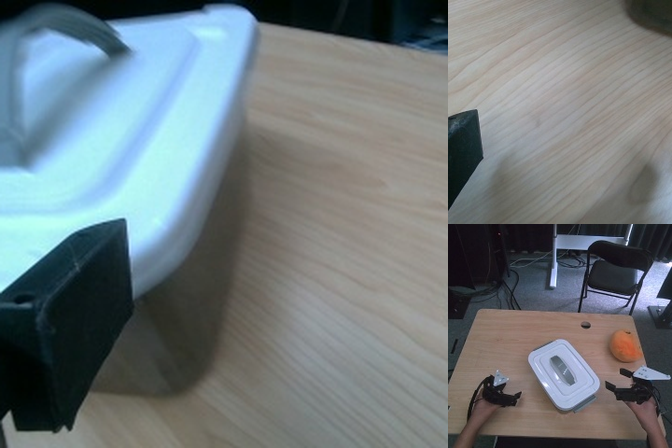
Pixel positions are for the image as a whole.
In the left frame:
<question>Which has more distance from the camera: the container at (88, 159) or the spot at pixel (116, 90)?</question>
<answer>spot at pixel (116, 90)</answer>
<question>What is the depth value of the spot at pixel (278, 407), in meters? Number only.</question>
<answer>0.209</answer>
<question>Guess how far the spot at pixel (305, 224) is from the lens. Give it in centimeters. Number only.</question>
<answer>30.1</answer>
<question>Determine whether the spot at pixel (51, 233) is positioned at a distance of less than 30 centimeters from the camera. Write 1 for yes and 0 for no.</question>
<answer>1</answer>
